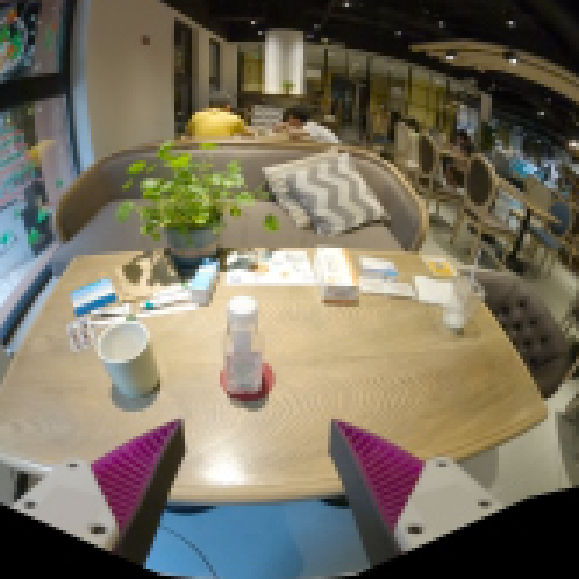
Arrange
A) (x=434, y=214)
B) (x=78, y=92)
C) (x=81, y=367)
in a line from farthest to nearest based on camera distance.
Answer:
1. (x=434, y=214)
2. (x=78, y=92)
3. (x=81, y=367)

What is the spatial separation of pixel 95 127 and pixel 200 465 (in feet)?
6.625

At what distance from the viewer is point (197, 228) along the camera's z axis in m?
0.635

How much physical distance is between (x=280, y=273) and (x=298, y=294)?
8.5 cm

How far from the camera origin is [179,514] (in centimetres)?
79.4

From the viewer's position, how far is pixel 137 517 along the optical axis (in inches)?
2.59

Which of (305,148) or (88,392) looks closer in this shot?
(88,392)

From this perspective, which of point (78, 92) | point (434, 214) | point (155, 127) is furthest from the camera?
point (434, 214)

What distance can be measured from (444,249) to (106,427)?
118.10 inches

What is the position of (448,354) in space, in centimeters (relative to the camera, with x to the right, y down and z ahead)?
(33.7, 12.8, 56.8)

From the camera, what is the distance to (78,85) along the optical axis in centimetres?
116.9

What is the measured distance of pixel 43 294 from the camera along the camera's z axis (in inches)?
45.55

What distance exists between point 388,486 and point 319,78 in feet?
20.984

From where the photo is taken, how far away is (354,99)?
516.2cm

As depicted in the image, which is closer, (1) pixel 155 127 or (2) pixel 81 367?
(2) pixel 81 367

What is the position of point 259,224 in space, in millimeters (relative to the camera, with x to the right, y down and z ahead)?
(-133, -300, 1387)

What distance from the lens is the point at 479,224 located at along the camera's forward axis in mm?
2215

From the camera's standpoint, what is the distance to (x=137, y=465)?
0.093 metres

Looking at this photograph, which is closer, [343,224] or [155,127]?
[343,224]

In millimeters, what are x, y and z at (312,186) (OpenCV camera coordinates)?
(116, -497, 1416)

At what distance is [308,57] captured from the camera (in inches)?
180.87

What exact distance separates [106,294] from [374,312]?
0.589 metres

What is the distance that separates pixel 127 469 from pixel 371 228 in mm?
1507
